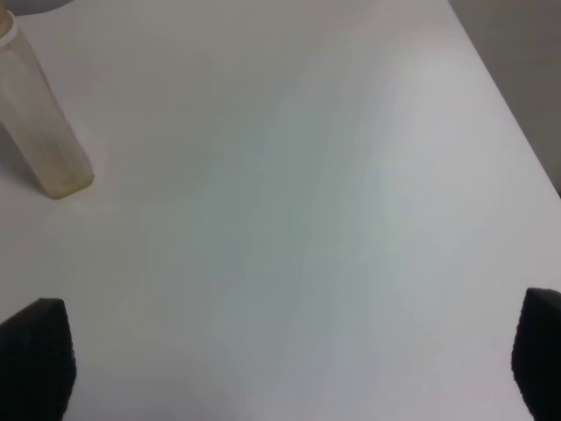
- How much more remote from the camera is the spot at pixel <282, 46> than the spot at pixel <52, 349>? Round it.
- 53 centimeters
- What's the as-the-crow-flies distance from the spot at pixel <282, 46> to the spot at pixel <358, 359>? Round it.
- 40 centimeters
- Measure the straight-line distance from the spot at pixel <52, 349> to the spot at pixel <457, 57>. Round it.
- 60 centimeters
- Find the distance between the spot at pixel <261, 298> and the camera. Round it.
- 43 centimeters
- Is it more than 30 centimeters from the camera to the spot at pixel <358, 359>? (yes/no)
- yes
- Camera-to-spot at pixel <457, 57> range? Round it.
- 62 centimeters
- How far does the spot at pixel <261, 298> sit from the spot at pixel <240, 192>? Round it.
- 11 centimeters
